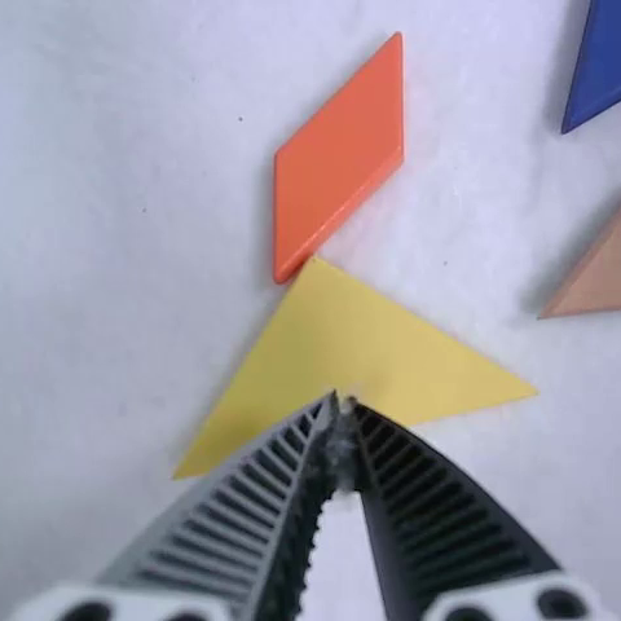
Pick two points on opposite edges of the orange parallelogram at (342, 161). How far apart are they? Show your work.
True size ≈ 2.6 cm
Edges: (304, 124), (373, 192)
Size in pixels = √((373 - 304)² + (192 - 124)²) = 97 px
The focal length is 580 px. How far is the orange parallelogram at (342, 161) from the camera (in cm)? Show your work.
Distance from the camera = focal length × true size / size in pixels = 580 × 2.6 / 97 = 15.5 cm
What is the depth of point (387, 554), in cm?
8.9
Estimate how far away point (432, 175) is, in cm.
15.8
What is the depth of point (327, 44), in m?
0.162
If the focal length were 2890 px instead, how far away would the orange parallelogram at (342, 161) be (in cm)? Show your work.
Distance from the camera = focal length × true size / size in pixels = 2890 × 2.6 / 97 = 77.5 cm
